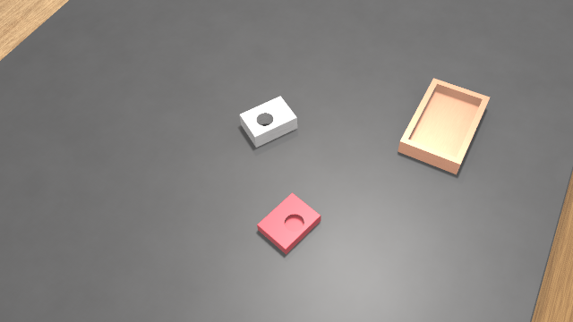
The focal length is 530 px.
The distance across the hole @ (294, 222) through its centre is 25 millimetres.
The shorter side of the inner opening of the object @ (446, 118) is 68 millimetres.
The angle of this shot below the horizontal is 55 degrees.
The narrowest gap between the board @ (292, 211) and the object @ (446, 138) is 156 millimetres.
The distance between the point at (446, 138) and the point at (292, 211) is 247 millimetres.
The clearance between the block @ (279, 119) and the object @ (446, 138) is 148 millimetres.
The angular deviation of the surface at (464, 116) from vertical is 90 degrees.
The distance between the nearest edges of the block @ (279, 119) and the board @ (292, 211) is 100 millimetres.
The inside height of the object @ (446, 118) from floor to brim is 16 millimetres.
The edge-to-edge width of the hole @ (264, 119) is 24 millimetres.
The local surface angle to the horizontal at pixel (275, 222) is 0 degrees.
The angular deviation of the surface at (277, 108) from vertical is 90 degrees.
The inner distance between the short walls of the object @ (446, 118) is 116 millimetres.
